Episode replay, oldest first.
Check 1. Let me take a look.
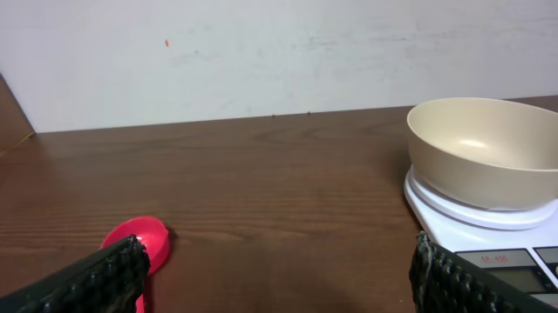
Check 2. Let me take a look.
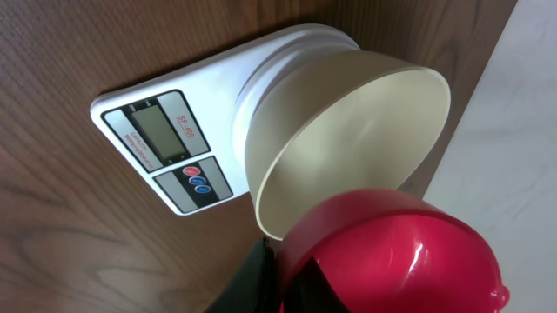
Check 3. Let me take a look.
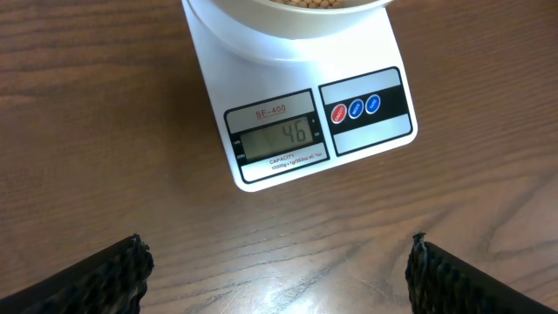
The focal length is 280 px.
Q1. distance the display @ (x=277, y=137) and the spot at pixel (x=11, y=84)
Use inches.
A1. 8 in

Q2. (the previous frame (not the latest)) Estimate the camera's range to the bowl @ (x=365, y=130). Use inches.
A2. 11 in

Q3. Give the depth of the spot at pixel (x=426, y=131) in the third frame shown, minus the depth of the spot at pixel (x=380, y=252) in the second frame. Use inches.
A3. 5 in

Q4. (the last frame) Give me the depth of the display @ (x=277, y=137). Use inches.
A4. 8 in

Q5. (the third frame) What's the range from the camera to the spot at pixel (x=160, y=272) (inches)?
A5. 8 in

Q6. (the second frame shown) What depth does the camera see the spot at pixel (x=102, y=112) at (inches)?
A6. 7 in

